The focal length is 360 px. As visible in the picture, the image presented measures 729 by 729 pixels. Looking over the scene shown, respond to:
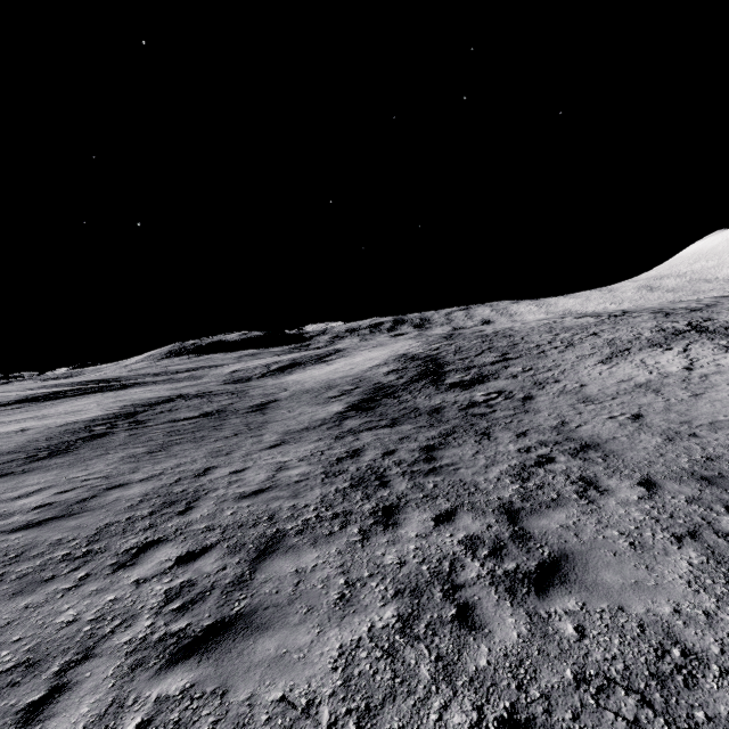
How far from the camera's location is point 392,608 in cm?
421

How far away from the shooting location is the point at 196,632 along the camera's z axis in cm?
405

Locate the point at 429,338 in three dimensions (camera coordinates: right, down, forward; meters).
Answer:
(8.16, -3.19, 45.44)

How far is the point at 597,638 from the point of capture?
3.61 m

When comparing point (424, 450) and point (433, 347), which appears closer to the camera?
point (424, 450)

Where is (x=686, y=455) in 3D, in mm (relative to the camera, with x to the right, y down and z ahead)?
(7366, 2073, 8344)

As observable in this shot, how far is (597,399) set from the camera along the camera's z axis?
14375 mm

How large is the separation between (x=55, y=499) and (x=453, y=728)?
9.76 meters

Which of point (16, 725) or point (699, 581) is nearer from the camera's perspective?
point (16, 725)

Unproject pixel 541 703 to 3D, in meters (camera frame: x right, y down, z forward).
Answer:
(1.47, 2.80, 3.02)

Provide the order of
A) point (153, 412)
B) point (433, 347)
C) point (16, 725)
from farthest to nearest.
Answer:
point (433, 347), point (153, 412), point (16, 725)

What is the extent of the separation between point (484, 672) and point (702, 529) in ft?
14.4

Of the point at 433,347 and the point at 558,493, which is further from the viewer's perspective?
the point at 433,347

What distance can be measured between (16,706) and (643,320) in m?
43.1

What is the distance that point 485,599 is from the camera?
425 centimetres

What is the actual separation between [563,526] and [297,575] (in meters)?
4.13

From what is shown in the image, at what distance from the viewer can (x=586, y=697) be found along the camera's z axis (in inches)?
120

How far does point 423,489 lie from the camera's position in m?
7.64

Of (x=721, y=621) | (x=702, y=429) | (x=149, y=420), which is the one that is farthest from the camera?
(x=149, y=420)

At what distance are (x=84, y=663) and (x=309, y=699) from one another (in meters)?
2.47

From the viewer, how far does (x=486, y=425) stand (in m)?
12.5

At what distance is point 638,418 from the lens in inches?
450

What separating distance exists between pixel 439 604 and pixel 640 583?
7.98 feet
